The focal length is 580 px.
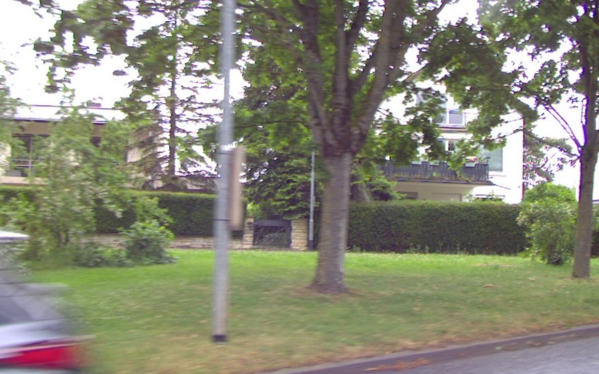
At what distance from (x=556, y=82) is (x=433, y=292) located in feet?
32.3

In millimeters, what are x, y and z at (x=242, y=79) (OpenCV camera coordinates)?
(-846, -1513, 8500)

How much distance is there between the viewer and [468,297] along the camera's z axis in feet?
30.3

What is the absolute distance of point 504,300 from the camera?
933 centimetres

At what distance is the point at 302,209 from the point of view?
72.5 ft

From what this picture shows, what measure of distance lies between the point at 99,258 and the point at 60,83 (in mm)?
8212

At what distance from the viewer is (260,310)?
7.65 meters

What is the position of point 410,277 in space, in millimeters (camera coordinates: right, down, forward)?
(2167, 1721, 11698)

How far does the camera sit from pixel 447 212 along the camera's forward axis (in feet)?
75.8

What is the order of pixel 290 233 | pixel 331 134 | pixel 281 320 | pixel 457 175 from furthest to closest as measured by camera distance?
pixel 457 175, pixel 290 233, pixel 331 134, pixel 281 320

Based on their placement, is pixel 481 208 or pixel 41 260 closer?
pixel 41 260

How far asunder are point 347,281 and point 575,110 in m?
8.43

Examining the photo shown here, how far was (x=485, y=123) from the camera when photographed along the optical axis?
1475 centimetres

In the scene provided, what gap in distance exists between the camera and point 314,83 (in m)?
9.76

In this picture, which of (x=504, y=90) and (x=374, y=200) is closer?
(x=504, y=90)

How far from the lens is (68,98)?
1444 cm

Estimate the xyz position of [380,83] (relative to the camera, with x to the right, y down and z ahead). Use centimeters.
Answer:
(121, -151, 909)

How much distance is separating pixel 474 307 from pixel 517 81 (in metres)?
6.76

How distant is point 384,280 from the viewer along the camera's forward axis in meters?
10.8

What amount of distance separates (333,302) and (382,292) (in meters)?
1.24

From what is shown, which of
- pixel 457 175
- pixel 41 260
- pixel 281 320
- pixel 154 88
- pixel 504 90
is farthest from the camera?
pixel 457 175

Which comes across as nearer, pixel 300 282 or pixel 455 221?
pixel 300 282

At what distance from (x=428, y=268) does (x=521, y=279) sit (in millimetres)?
2000
